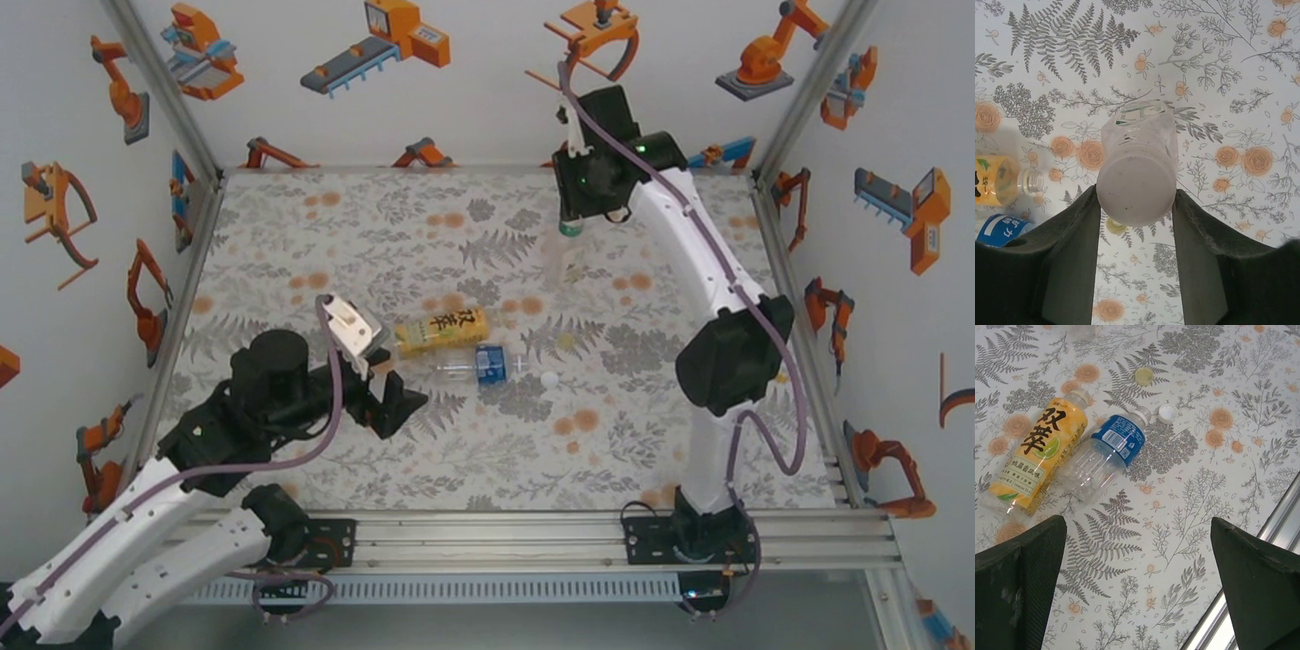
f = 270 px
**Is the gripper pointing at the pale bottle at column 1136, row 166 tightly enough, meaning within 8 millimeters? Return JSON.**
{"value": false}

